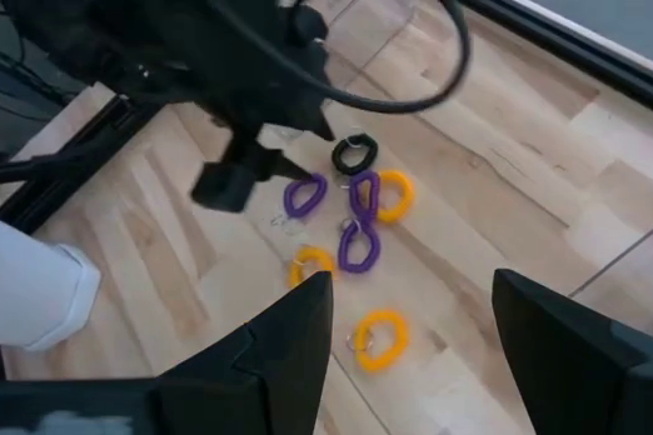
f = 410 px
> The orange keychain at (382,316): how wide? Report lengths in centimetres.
5.1
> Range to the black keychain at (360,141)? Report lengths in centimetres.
44.5
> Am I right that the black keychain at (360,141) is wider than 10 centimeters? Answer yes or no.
No
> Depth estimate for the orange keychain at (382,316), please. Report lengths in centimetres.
37.4
